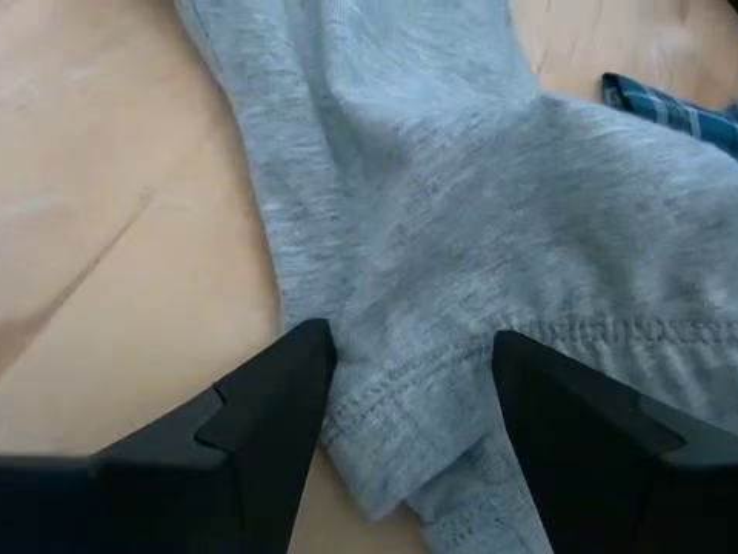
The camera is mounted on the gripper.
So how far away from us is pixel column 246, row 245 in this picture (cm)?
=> around 10.7 cm
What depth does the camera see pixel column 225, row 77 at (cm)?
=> around 11.1 cm
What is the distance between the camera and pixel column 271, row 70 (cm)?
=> around 11.3 cm
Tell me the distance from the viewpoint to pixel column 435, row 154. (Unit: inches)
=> around 4.4 in
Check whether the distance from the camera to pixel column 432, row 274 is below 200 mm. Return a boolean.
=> true
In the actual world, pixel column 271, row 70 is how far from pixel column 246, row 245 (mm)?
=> around 41 mm
